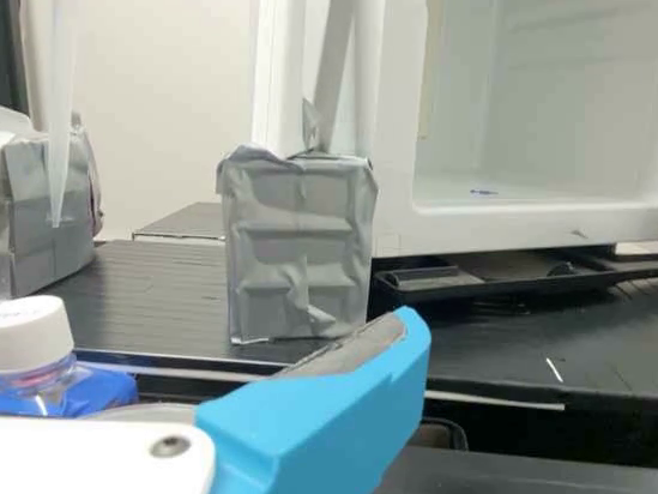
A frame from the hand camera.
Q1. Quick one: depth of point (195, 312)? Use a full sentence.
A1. From where the picture was taken, point (195, 312) is about 38.1 cm away.

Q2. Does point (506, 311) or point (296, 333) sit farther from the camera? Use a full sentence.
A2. In terms of distance to the camera, between point (506, 311) and point (296, 333) the larger belongs to point (506, 311).

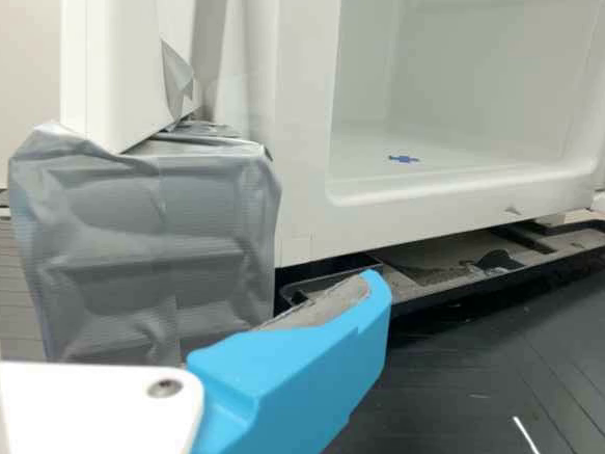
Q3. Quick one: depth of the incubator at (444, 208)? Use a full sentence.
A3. From where the picture was taken, the incubator at (444, 208) is about 29.4 cm away.

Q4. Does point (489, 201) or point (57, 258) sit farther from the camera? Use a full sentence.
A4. In terms of distance to the camera, between point (489, 201) and point (57, 258) the larger belongs to point (489, 201).

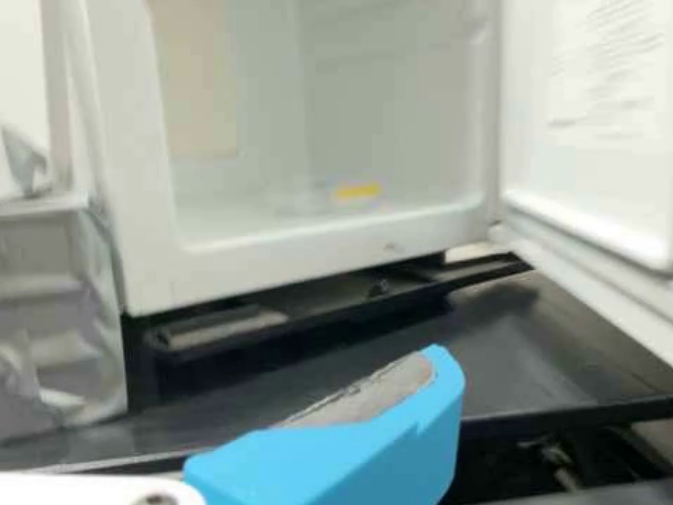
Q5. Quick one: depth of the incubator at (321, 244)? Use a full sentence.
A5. From where the picture was taken, the incubator at (321, 244) is about 42.7 cm away.

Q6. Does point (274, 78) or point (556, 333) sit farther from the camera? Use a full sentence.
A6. In terms of distance to the camera, between point (274, 78) and point (556, 333) the larger belongs to point (274, 78).

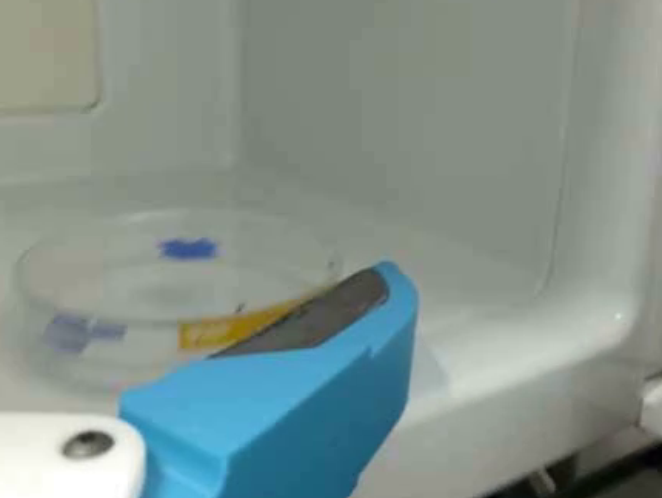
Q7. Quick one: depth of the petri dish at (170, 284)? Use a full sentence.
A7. From where the picture was taken, the petri dish at (170, 284) is about 23.9 cm away.

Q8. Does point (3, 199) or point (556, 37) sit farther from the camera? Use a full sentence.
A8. In terms of distance to the camera, between point (3, 199) and point (556, 37) the larger belongs to point (3, 199).

